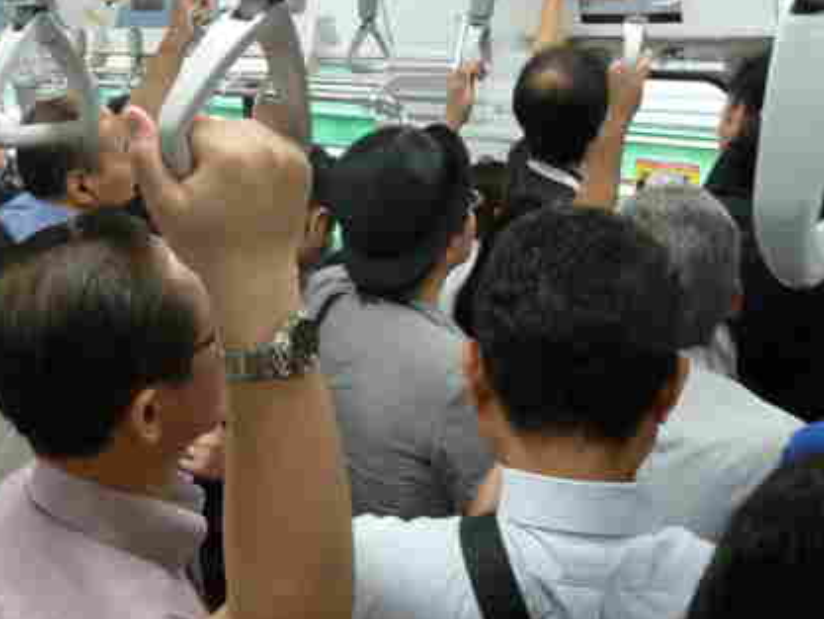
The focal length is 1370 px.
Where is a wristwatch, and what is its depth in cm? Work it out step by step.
Position in the image: (277, 353)
Endpoints: (226, 378), (317, 335)
Size in pixels = sqrt((317 - 226)^2 + (378 - 335)^2) = 101 px
Real size ≈ 6.1 cm
Depth = focal length * real size / size in pixels = 1370 * 6.1 / 101 = 82.7 cm
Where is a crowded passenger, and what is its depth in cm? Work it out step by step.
Position in the image: (402, 323)
Endpoints: (394, 129), (406, 517)
Size in pixels = sqrt((406 - 394)^2 + (517 - 129)^2) = 388 px
Real size ≈ 45.0 cm
Depth = focal length * real size / size in pixels = 1370 * 45.0 / 388 = 158.9 cm
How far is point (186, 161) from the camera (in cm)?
79.3
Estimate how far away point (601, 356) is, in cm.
106.9
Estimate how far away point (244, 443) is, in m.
0.842
